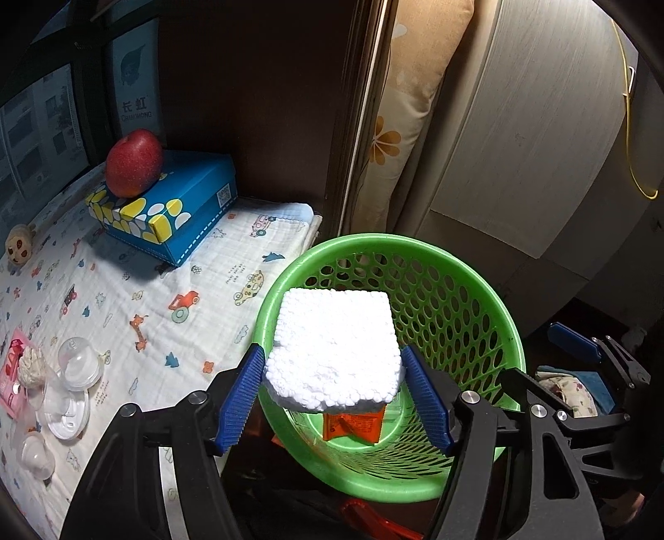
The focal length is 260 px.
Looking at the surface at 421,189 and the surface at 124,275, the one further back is the surface at 421,189.
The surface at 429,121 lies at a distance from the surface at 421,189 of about 20.6 cm.
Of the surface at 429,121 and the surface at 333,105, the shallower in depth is the surface at 333,105.
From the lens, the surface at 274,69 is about 22.0 cm away.
